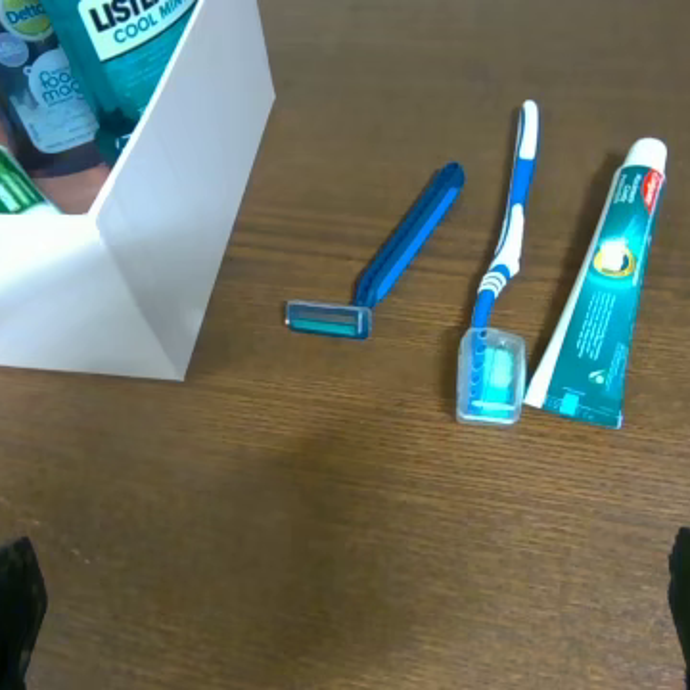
Viewing this photo upside down, on which side of the blue-and-white toothbrush @ (487, 376) does the blue razor @ (313, 317) appear: right or left?
A. right B. left
Answer: A
If a vertical line swept across the image from right to left, which would it hit last: the blue razor @ (313, 317) or the blue-and-white toothbrush @ (487, 376)?
A. the blue-and-white toothbrush B. the blue razor
Answer: B
